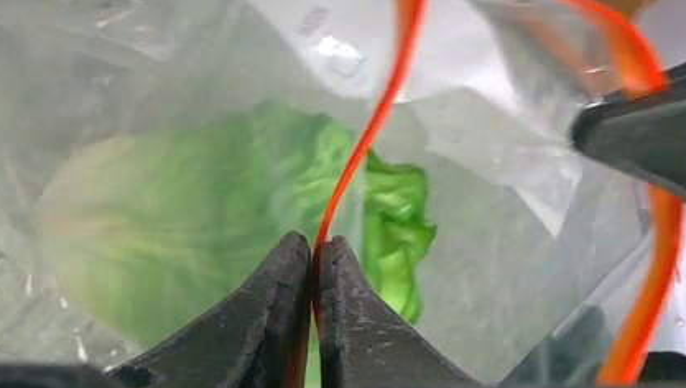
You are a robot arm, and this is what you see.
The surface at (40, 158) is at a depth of 339 mm.
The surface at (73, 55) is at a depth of 349 mm.
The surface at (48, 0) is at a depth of 339 mm.
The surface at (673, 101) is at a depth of 189 mm.
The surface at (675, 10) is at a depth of 724 mm.
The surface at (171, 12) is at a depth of 384 mm.
